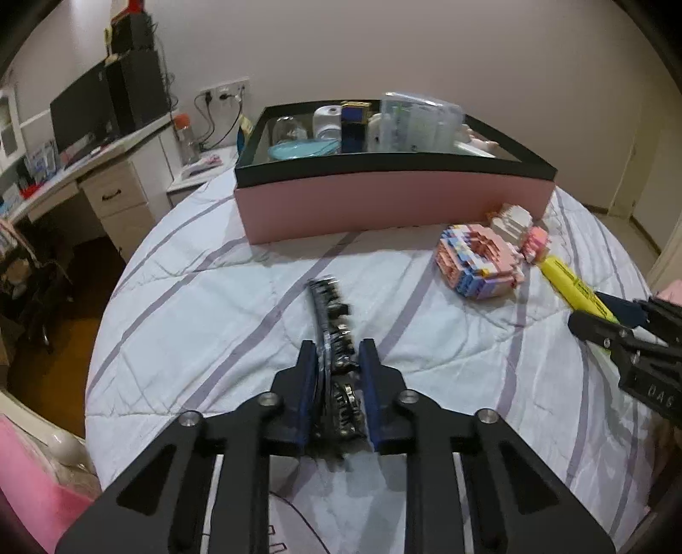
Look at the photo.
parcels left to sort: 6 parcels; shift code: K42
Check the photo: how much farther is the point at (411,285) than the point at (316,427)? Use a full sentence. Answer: From the camera, the point at (411,285) is more distant than the point at (316,427) by 56 millimeters.
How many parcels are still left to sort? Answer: 6 parcels
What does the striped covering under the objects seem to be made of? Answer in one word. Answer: Fabric
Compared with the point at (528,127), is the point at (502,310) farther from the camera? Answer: no
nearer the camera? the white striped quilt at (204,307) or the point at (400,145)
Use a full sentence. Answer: Comparing the white striped quilt at (204,307) and the point at (400,145), the smaller distance from the camera belongs to the white striped quilt at (204,307).
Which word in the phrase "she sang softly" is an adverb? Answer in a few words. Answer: The word "softly"
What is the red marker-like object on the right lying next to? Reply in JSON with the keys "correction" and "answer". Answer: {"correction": "The marker-like object is yellow, not red.", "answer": "It is next to a black gripper."}
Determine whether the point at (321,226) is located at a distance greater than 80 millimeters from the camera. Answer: yes
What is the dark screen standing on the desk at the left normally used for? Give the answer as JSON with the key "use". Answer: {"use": "showing pictures and text from a computer"}
